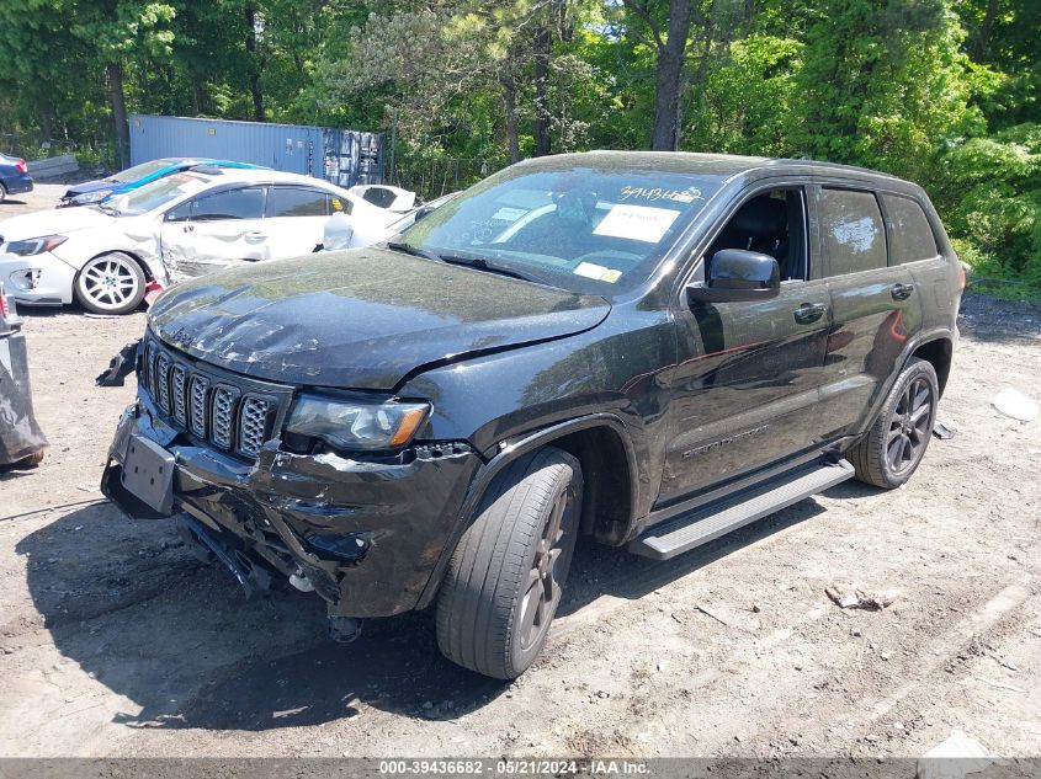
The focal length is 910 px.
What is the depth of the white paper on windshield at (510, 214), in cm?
446.9
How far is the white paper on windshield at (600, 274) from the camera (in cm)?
383.2
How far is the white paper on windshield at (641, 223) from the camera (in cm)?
402.7
